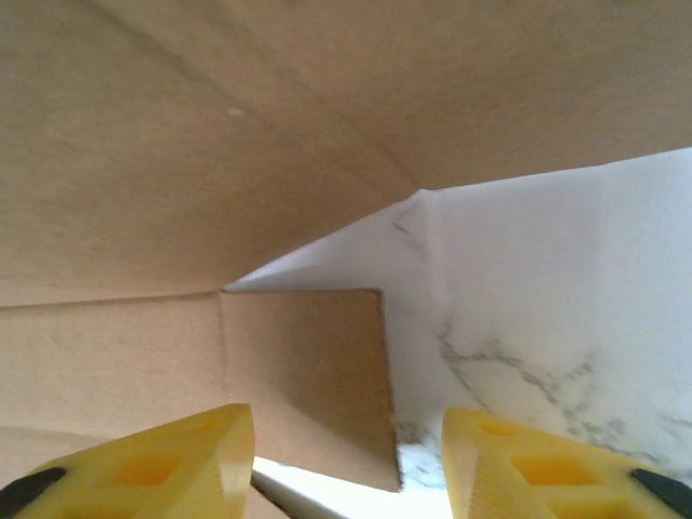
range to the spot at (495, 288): 8.8 cm
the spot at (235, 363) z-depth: 11.5 cm
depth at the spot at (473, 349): 9.1 cm
